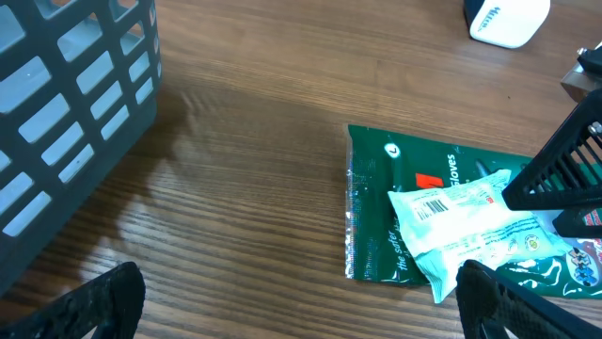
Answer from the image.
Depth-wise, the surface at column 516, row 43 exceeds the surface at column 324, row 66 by 79 millimetres.
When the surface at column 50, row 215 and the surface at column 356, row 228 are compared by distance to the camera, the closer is the surface at column 50, row 215.
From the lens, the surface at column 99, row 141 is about 202 millimetres away.
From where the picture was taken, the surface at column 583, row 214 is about 245 millimetres away.
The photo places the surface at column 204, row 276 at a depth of 217 millimetres.
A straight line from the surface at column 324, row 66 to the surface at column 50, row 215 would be 290 millimetres long.
